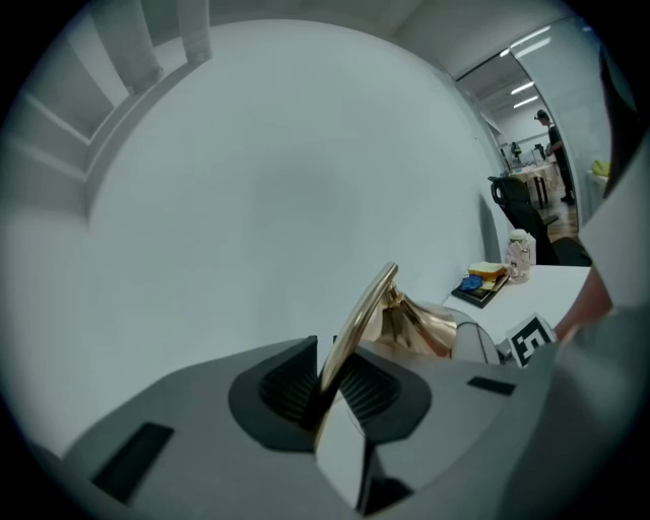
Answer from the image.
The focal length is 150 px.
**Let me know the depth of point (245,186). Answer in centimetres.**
29.1 cm

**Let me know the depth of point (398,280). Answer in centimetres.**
43.0 cm

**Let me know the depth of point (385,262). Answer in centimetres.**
41.2 cm

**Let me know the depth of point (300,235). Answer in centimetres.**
33.4 cm

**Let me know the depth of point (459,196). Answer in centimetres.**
57.0 cm

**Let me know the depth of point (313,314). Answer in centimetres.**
34.9 cm

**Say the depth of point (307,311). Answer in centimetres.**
34.4 cm

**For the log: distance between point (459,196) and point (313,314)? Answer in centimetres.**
83.7 cm

